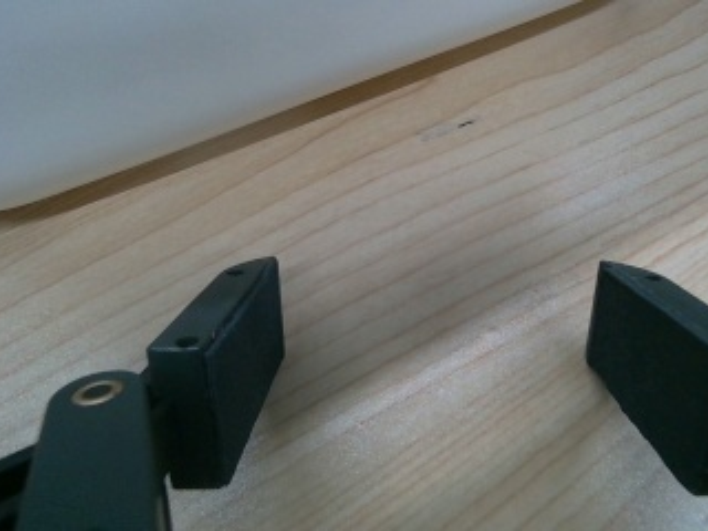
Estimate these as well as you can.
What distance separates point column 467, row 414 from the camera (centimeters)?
10 centimeters
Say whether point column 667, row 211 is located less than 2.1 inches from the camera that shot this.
No
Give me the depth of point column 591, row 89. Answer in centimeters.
14 centimeters
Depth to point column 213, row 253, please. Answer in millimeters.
121 millimeters
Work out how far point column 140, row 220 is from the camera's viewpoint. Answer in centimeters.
13 centimeters
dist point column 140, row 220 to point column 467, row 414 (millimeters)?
93 millimeters
